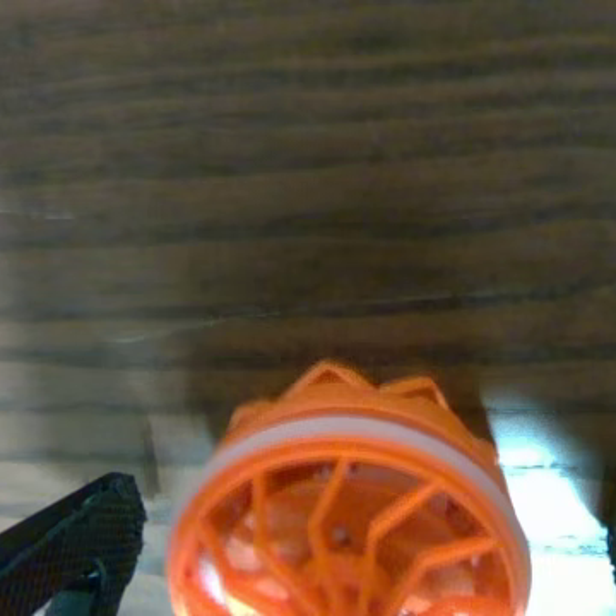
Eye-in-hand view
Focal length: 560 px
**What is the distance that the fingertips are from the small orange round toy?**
2.2 centimetres

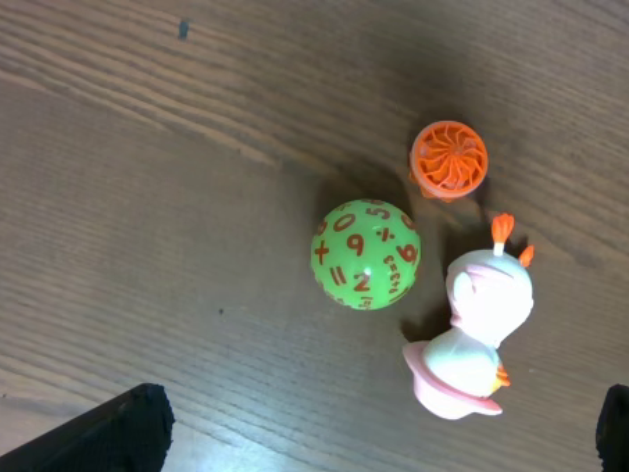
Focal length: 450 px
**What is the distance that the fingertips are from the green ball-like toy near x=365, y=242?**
15.2 centimetres

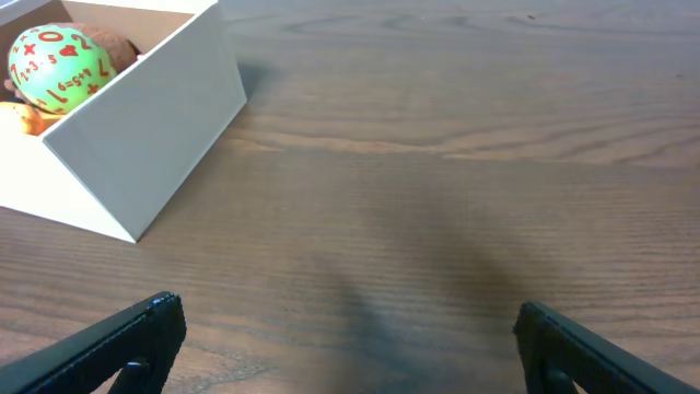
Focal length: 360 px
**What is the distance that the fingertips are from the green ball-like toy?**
28.4 centimetres

